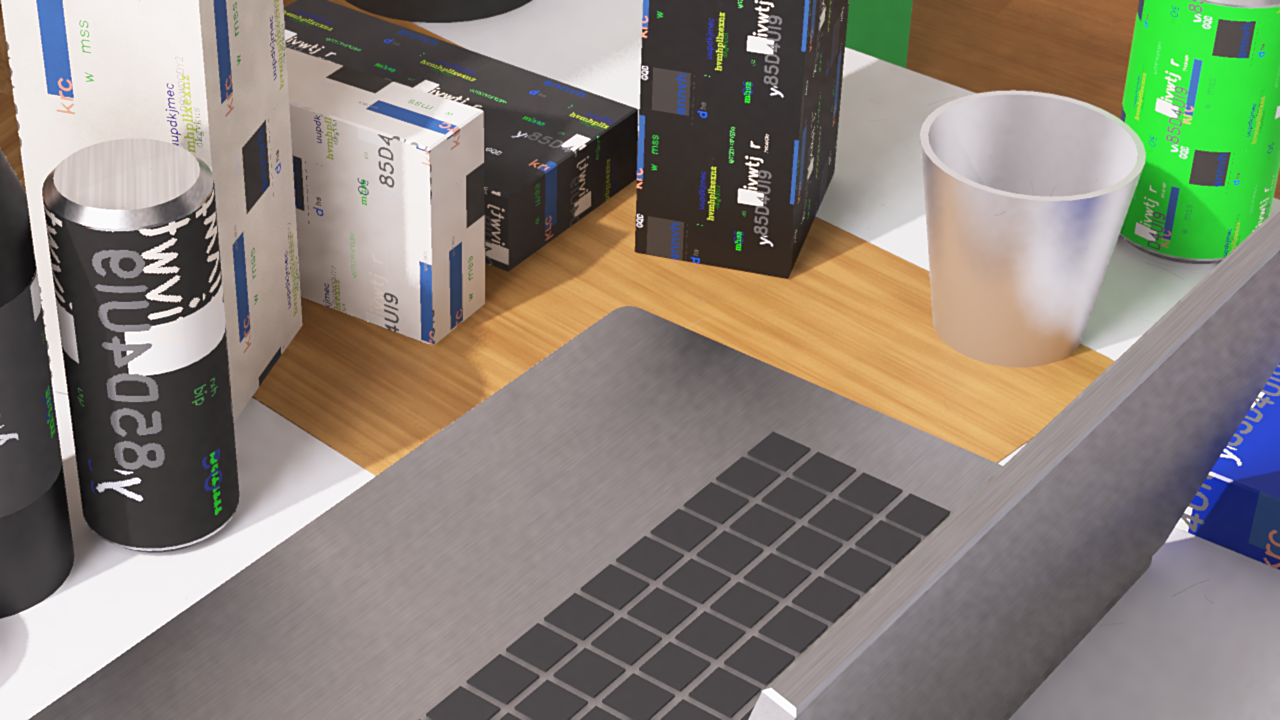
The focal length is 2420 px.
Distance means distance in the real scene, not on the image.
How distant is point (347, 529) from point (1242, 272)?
0.338m

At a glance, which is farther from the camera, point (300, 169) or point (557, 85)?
point (557, 85)

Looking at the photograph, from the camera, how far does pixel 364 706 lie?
0.736 m

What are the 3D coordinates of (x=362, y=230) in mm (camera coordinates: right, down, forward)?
(-104, -49, 907)

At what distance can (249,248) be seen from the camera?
2.817 ft

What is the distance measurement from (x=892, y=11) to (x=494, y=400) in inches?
61.93

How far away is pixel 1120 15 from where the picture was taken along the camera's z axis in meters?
2.660

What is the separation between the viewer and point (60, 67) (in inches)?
31.74

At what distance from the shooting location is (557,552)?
0.800 metres

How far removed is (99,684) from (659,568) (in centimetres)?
18.2

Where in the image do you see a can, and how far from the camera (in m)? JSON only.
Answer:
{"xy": [144, 341], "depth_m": 0.761}

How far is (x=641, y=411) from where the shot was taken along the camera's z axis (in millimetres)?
867

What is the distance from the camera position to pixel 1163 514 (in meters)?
0.760

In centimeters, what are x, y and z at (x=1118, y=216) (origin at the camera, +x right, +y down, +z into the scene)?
(17.5, -5.3, 88.6)

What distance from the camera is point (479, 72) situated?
1028 millimetres

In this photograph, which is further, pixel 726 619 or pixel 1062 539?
pixel 726 619

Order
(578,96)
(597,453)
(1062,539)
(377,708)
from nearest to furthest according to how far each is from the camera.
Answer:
(1062,539)
(377,708)
(597,453)
(578,96)

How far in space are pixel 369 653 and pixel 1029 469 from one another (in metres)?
0.300
